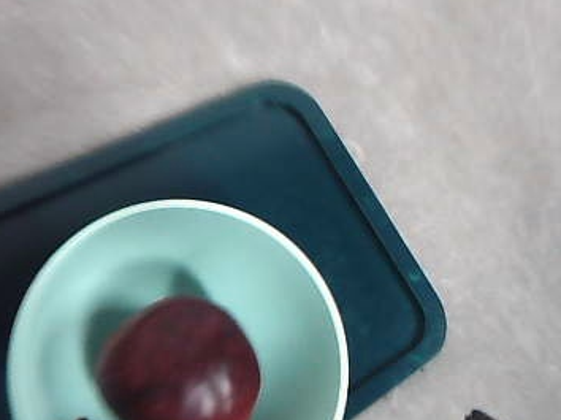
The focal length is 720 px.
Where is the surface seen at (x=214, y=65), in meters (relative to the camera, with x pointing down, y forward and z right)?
(-0.073, 0.375, -0.034)

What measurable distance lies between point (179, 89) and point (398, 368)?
17.4cm

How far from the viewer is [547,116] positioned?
0.445 m

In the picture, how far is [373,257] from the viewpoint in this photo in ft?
1.188

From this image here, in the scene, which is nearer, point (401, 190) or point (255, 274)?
point (255, 274)

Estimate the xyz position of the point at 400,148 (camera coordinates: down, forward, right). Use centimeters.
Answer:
(-3.4, 39.7, 6.6)

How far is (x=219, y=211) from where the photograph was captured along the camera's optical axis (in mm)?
282

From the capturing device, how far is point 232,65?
0.378 m

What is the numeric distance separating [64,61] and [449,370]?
0.240 metres

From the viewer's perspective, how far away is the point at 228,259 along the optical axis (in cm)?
30.2

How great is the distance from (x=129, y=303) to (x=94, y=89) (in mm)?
106

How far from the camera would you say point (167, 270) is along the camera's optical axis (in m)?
0.309

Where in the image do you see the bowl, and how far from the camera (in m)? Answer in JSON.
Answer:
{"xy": [303, 294], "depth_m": 0.291}

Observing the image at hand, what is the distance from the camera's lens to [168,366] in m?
0.257

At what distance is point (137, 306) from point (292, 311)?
69mm

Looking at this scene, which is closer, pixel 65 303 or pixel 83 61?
pixel 65 303

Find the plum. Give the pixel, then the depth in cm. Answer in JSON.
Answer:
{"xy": [179, 378], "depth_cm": 25.5}

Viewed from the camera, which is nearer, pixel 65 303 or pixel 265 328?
pixel 65 303

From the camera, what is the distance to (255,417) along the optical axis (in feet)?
0.963
